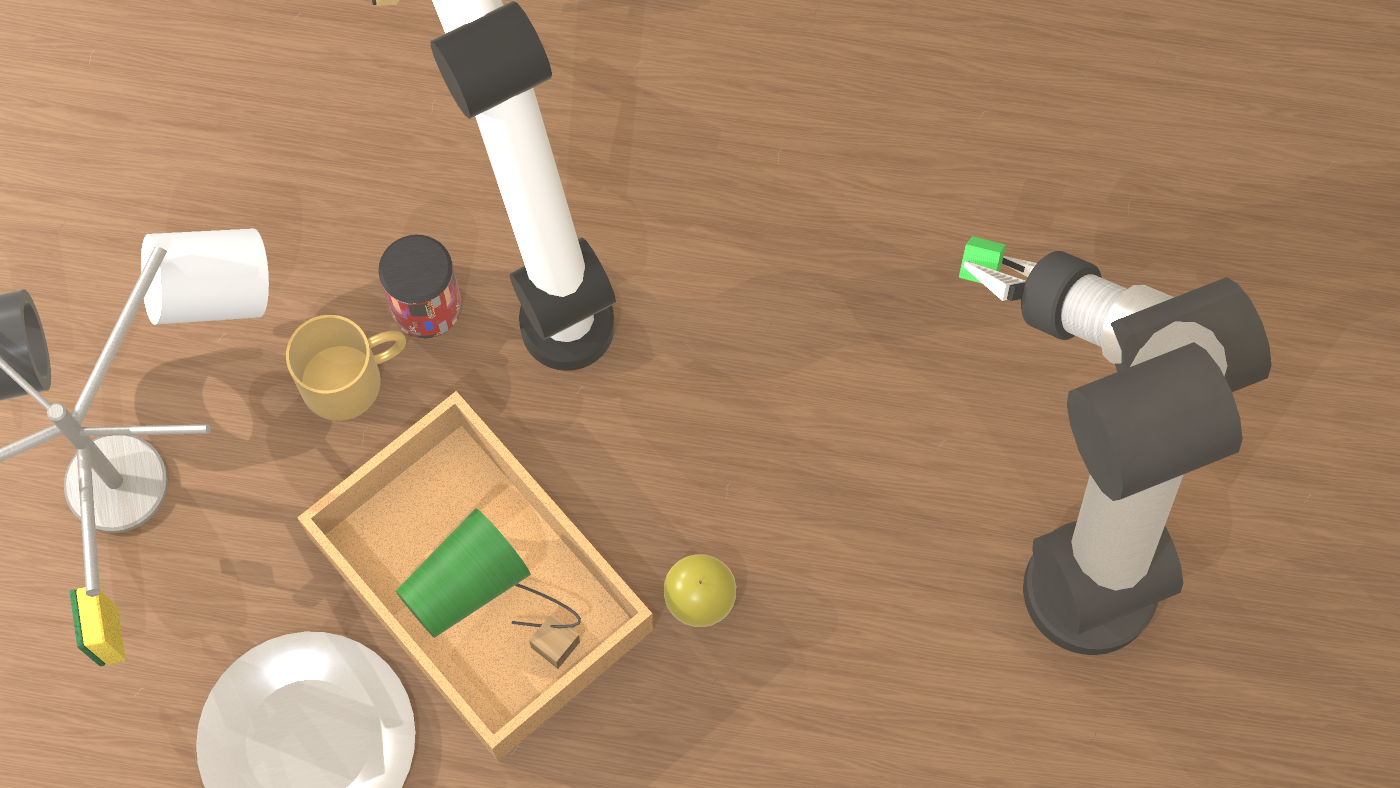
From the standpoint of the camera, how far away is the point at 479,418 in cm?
224.5

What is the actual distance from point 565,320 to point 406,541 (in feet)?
0.918

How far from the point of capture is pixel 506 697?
2229 millimetres

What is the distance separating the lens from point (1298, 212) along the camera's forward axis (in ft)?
7.895

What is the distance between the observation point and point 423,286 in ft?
7.385

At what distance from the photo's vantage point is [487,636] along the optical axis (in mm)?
2248

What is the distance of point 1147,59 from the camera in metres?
2.462

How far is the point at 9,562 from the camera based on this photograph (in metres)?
2.270

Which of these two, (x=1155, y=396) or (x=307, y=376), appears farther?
(x=307, y=376)

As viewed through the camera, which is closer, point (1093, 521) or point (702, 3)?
point (1093, 521)

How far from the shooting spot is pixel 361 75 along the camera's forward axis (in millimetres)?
2446

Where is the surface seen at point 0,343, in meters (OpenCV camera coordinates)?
(-0.660, -0.048, 2.131)

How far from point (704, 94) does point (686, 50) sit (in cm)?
5.6

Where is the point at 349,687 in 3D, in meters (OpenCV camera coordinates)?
(-0.346, 0.289, 2.228)

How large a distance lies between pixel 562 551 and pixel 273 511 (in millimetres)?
297

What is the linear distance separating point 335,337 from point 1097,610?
0.815 meters

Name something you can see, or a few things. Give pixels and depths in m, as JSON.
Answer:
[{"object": "block", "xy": [554, 641], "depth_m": 2.212}]

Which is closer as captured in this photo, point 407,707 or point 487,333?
point 407,707
